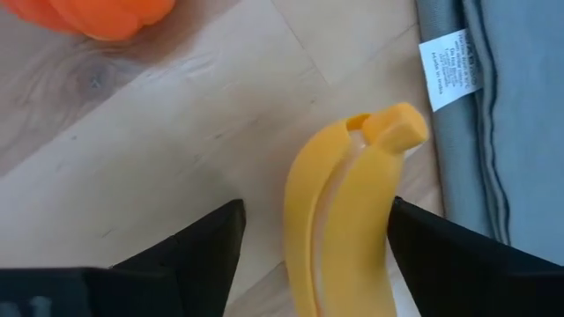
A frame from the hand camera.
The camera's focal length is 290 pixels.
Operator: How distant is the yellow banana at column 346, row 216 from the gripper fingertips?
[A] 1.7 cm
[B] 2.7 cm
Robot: B
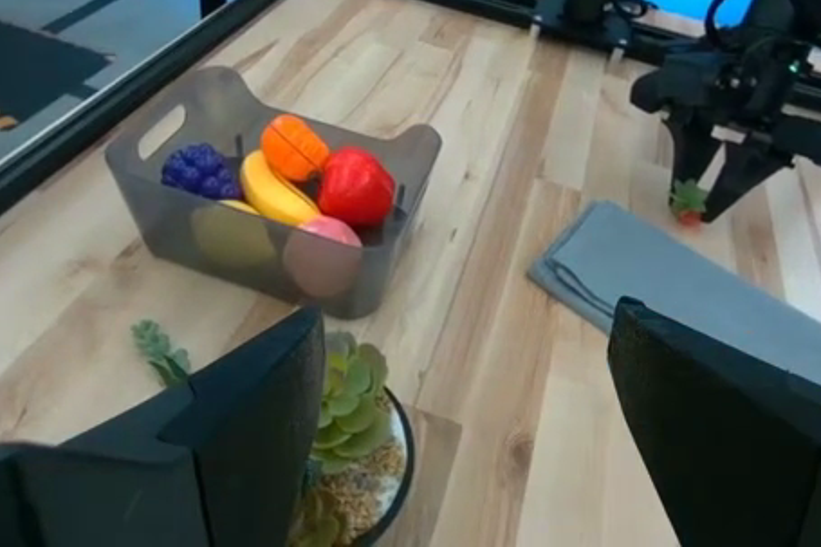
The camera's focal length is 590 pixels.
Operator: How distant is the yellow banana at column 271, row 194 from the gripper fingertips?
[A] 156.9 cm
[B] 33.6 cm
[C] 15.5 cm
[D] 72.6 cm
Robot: B
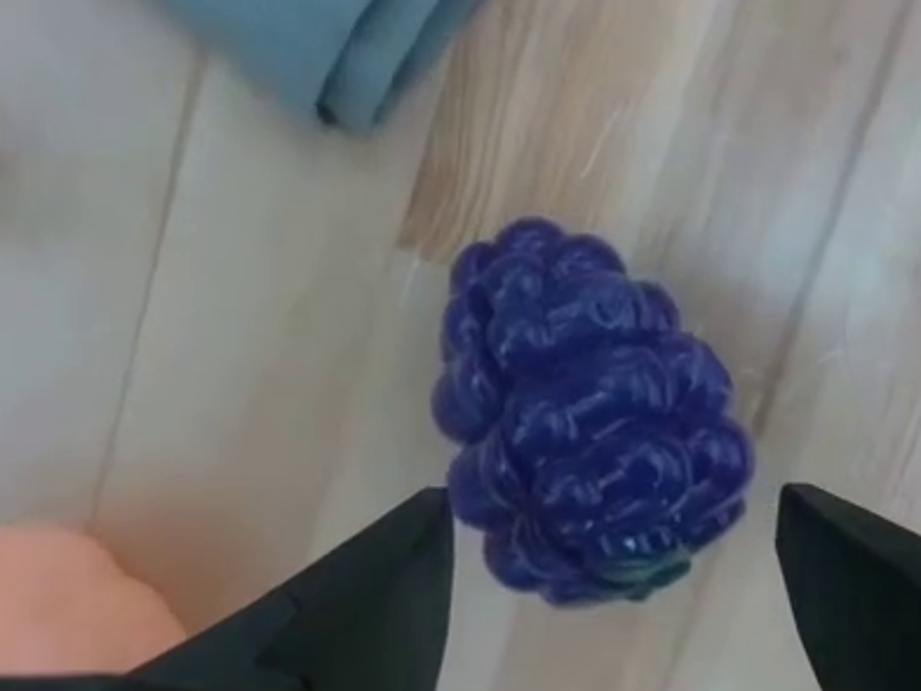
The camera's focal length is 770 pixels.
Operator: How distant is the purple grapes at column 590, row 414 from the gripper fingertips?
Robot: 1.5 cm
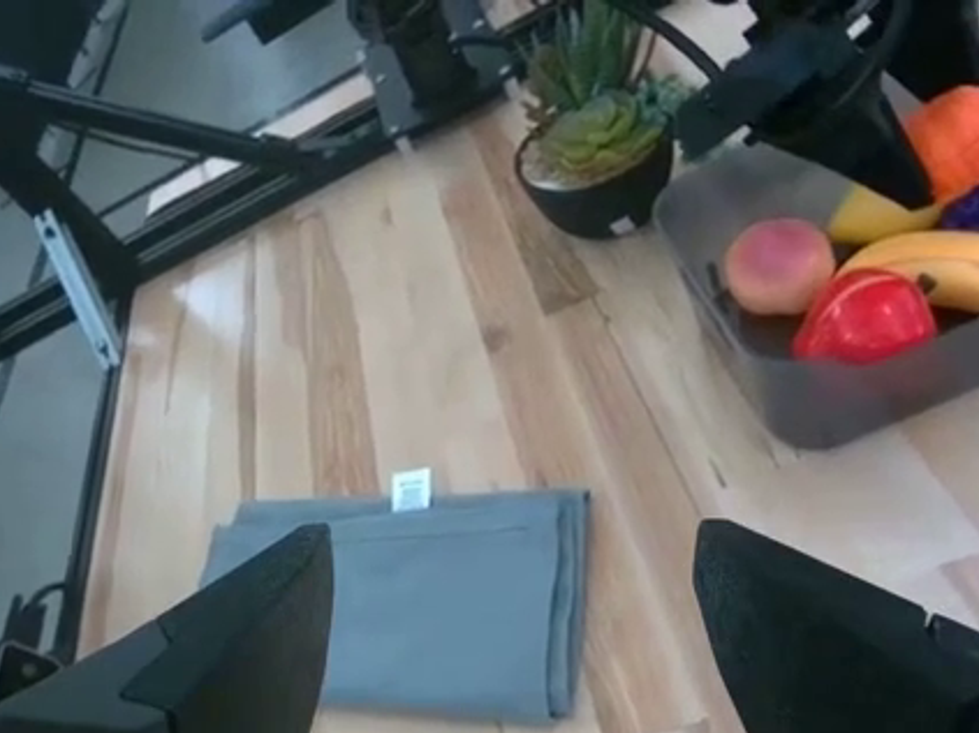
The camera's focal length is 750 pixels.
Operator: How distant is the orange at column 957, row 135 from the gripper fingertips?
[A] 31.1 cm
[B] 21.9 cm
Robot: A
